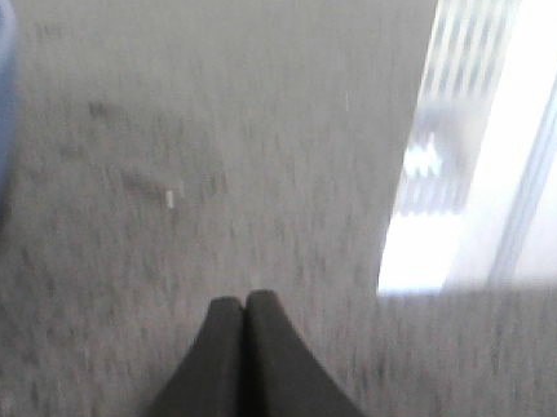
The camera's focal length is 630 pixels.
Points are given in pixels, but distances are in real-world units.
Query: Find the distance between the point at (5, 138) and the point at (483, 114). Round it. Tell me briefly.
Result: Estimated: 22 cm.
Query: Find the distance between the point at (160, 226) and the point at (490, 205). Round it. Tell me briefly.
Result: Estimated: 12 cm.
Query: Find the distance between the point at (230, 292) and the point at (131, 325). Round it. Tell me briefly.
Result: Estimated: 3 cm.
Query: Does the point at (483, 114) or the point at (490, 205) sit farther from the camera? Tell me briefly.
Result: The point at (483, 114), I'd say.
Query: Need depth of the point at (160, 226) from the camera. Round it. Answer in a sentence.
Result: That's 22 cm.
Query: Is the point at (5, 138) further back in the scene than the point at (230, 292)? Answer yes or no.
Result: no
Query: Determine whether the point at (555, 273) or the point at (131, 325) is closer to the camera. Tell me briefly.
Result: The point at (131, 325), it seems.
